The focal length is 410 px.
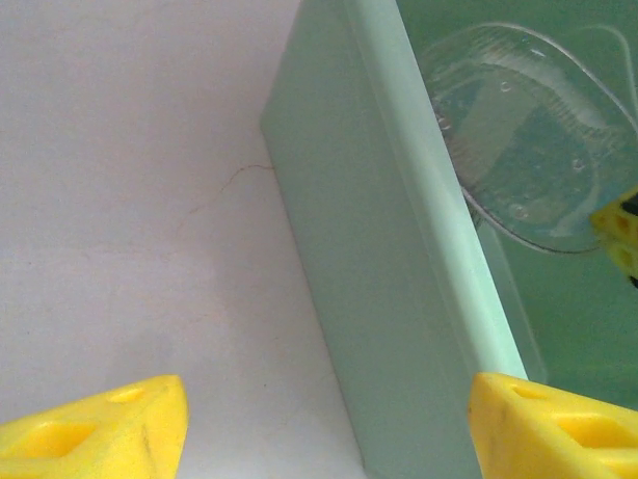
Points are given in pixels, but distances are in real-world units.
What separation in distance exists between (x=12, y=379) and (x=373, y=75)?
0.817 ft

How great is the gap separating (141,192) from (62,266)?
0.067 meters

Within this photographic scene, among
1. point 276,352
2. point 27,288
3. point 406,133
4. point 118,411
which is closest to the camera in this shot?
point 118,411

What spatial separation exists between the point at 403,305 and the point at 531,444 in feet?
0.388

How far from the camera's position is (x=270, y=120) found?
30.2 cm

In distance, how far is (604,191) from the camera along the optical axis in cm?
24.3

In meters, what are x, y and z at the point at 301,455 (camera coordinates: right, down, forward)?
(-0.012, 0.147, 0.276)

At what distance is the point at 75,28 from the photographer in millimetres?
289

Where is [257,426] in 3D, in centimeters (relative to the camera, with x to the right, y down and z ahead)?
(-4.1, 12.4, 26.9)

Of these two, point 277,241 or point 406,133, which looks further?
point 277,241

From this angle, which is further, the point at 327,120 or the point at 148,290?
the point at 148,290

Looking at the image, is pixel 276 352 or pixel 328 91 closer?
pixel 328 91

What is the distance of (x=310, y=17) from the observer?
20.8 centimetres

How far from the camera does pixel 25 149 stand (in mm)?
258

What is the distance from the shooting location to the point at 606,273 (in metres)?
0.313

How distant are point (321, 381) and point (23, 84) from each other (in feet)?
0.933

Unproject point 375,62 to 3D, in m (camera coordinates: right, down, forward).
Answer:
(0.020, -0.061, 0.142)

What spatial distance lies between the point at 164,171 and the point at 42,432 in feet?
0.791

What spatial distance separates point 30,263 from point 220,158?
0.140 metres

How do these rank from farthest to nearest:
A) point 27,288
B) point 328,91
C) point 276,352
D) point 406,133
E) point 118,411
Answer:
1. point 276,352
2. point 27,288
3. point 328,91
4. point 406,133
5. point 118,411

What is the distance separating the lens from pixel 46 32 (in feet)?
0.921

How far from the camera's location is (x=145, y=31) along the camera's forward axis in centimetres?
30.9

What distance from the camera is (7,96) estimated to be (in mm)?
262
